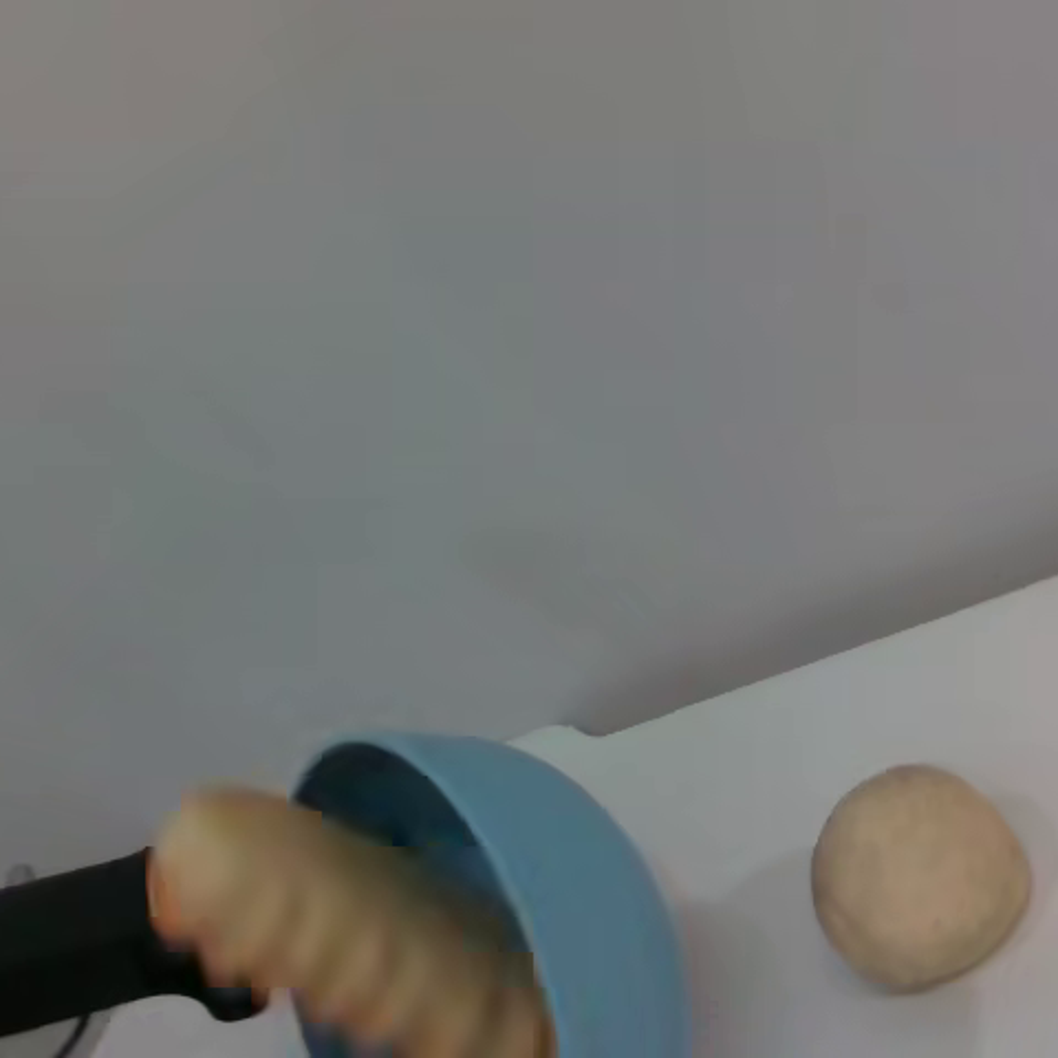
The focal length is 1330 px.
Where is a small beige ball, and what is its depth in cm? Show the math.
Pixel: (920, 876)
Edges: (829, 941), (1000, 813)
Size in the image = √((1000 - 829)² + (941 - 813)²) = 214 px
Physical size ≈ 5.9 cm
Distance from the camera = focal length · physical size / size in the image = 1330 · 5.9 / 214 = 36.7 cm
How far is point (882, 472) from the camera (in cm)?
49.3
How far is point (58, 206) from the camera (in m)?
0.55
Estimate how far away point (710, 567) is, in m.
0.55
